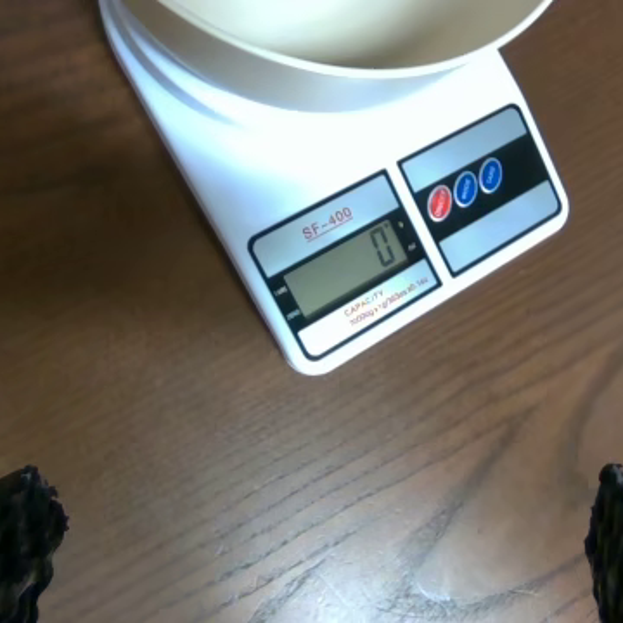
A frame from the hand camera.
The left/right gap between the gripper fingers and the display measures 1.7 cm to the right.
The left/right gap between the gripper fingers and the scale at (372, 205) measures 1.8 cm to the right.
From the hand camera's perspective, the scale is offset from the gripper centerline by 1.0 cm up.
The gripper's remaining advance to be level with the display is 14.7 cm.
